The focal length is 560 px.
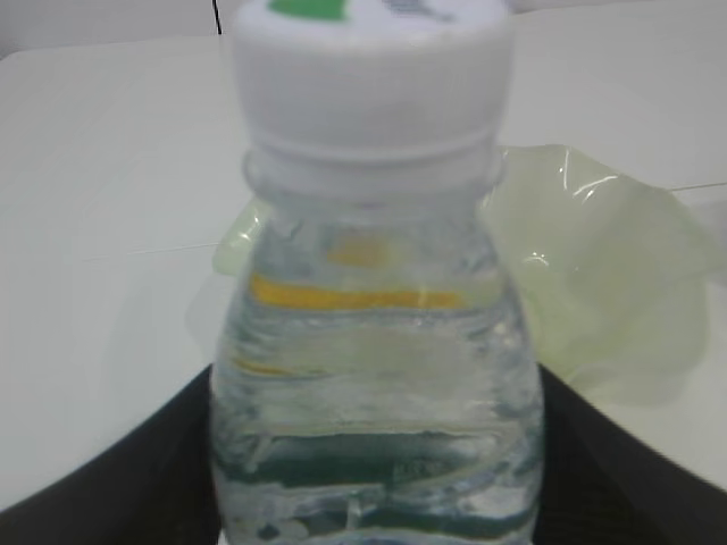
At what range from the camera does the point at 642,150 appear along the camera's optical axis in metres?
0.448

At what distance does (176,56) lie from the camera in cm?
75.7

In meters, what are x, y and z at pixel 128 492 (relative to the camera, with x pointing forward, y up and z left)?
(0.072, -0.031, 0.030)

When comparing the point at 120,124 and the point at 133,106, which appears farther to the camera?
the point at 133,106

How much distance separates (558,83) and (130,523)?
24.23 inches

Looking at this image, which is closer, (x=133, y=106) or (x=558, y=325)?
(x=558, y=325)

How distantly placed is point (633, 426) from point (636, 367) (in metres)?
0.033

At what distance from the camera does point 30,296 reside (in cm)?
32.5

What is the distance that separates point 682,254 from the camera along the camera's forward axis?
243 mm

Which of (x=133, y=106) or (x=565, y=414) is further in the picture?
(x=133, y=106)

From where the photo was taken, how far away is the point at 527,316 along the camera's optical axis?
0.945 ft

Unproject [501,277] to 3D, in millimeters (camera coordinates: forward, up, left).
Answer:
(315, -14, -77)

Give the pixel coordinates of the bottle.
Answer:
(375, 285)

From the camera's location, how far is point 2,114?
59.6 cm

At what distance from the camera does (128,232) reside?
38.1cm

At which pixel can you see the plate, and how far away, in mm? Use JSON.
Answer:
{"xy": [619, 274], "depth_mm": 271}

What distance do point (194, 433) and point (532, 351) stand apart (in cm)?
20.6

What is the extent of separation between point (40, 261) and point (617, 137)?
44.4 cm

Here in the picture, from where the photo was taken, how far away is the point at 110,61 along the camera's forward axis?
29.41 inches
